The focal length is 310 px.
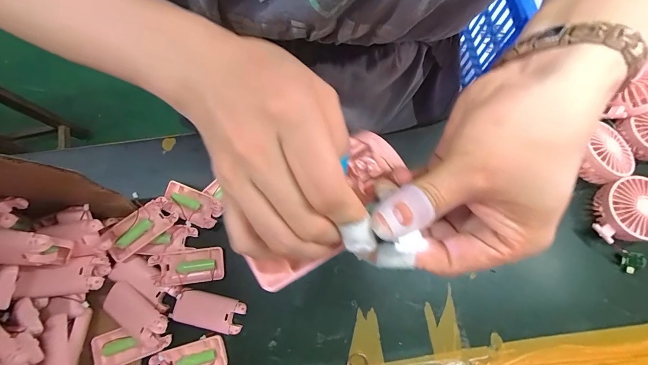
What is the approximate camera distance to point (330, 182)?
13.3 centimetres

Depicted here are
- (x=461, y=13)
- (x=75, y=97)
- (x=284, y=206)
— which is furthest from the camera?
(x=75, y=97)

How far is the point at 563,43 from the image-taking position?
14.9 centimetres

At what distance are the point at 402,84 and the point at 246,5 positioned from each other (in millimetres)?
190

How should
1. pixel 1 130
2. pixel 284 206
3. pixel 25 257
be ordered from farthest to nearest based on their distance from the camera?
pixel 1 130, pixel 25 257, pixel 284 206

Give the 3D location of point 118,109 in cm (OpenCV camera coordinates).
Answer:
(-103.0, -36.4, 155.8)

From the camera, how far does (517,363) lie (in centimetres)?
40.7

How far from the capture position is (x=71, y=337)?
369mm

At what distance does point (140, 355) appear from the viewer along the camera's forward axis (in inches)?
16.30

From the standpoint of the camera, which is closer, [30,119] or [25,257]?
[25,257]

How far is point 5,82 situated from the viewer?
1.125 metres

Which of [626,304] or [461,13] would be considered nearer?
[461,13]

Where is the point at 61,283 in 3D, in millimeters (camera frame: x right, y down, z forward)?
(-324, 125, 385)

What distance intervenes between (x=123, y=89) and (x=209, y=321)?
1618 mm

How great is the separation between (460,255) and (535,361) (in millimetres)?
379

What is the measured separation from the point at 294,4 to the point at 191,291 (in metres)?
0.384

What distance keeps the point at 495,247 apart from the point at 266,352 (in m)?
0.371

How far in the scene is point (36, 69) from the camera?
49.10 inches

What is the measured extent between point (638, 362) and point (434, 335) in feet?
0.835

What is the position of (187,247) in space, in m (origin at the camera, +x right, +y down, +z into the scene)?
(-0.195, 0.093, 0.445)

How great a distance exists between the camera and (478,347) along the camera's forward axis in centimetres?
41.9

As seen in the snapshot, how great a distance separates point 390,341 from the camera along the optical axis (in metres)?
0.423

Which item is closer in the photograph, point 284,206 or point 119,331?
point 284,206
